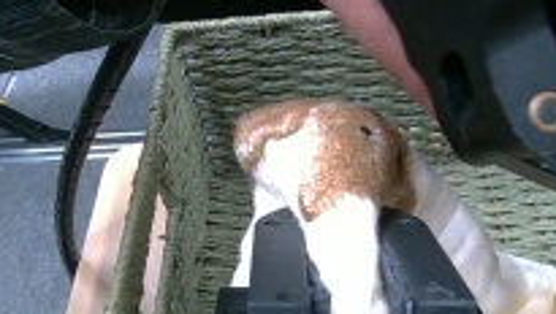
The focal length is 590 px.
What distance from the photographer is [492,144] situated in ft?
0.230

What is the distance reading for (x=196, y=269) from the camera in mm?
337

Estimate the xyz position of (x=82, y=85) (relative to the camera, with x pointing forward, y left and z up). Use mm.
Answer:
(1519, 492, 178)

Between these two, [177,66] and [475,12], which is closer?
[475,12]

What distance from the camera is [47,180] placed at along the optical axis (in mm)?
1340

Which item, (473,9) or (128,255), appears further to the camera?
(128,255)

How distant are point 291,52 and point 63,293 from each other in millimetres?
947

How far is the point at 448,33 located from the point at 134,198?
197 millimetres

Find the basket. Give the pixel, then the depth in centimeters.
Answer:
(256, 63), 35.4 centimeters

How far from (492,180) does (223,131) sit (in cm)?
17.7

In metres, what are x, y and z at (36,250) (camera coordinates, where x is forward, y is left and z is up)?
(1.207, 0.497, -0.194)

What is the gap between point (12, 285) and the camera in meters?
1.155

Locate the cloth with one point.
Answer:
(329, 166)

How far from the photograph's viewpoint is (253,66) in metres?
0.355

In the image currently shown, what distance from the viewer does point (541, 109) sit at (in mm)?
66

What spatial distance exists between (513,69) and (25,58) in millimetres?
180

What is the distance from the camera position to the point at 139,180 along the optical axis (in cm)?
25.9

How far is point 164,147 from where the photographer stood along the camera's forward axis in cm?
29.2
